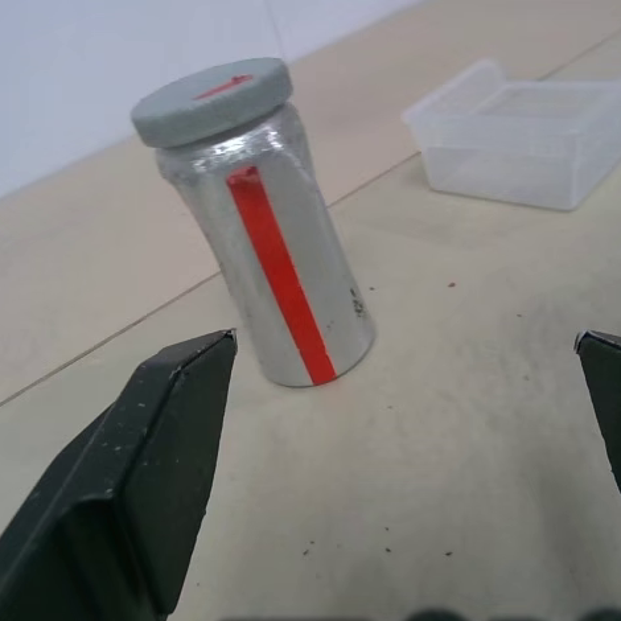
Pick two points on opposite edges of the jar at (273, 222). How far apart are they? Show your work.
Real size ≈ 11.6 cm
Endpoints: (198, 73), (347, 369)
Size in the image = √((347 - 198)² + (369 - 73)²) = 331 px
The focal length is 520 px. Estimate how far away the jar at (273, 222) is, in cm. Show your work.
Distance = focal length × real size / size in the image = 520 × 11.6 / 331 = 18.2 cm
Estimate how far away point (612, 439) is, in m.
0.092
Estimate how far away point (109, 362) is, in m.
0.248
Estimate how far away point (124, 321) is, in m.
0.272
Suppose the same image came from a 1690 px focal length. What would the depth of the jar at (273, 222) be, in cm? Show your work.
Distance = focal length × real size / size in the image = 1690 × 11.6 / 331 = 59.2 cm
